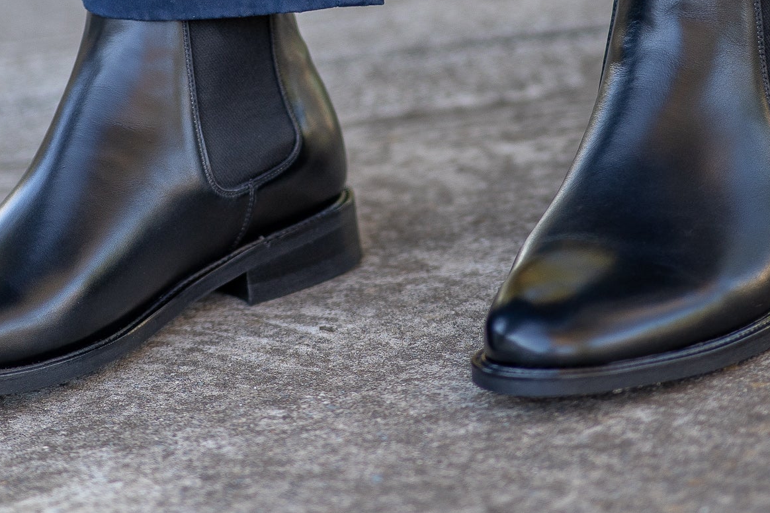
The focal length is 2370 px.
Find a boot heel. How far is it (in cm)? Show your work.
Location: (303, 256)
Opposite edges: (232, 295), (358, 221)
Span in pixels = sqrt((358 - 232)**2 + (295 - 221)**2) = 146 px
Physical span ~ 7.5 cm
Depth = focal length * physical span / span in pixels = 2370 * 7.5 / 146 = 121.7 cm
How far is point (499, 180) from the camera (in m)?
1.338
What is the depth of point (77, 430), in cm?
109.4
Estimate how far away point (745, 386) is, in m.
1.060
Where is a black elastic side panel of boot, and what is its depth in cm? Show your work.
Location: (239, 98)
Opposite edges: (227, 18), (251, 180)
Span in pixels = sqrt((251 - 227)**2 + (180 - 18)**2) = 164 px
Physical span ~ 8.3 cm
Depth = focal length * physical span / span in pixels = 2370 * 8.3 / 164 = 119.9 cm
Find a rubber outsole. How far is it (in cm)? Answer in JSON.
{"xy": [233, 276], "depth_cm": 119.6}
